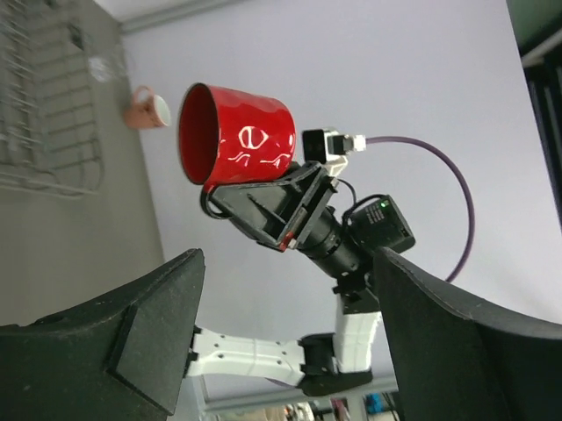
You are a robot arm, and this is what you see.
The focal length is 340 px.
Determine whether the red mug located at column 237, row 136 or the rack located at column 45, row 106 is closer to the camera. Answer in a sentence.
Weighing the red mug located at column 237, row 136 against the rack located at column 45, row 106 for camera distance, the nearer is the red mug.

Work out how far the pink mug located at column 145, row 108 is from the camera's viewpoint. (in mm) Answer in a sentence.
The pink mug located at column 145, row 108 has a depth from the camera of 768 mm.

Quick one: depth of the point at column 87, row 214, in mm? Answer in a sentence.
The camera's distance to the point at column 87, row 214 comes out to 604 mm.

Would you say the point at column 432, row 236 is behind the point at column 429, row 324, depth-wise, from the camera's view? Answer yes or no.
Yes

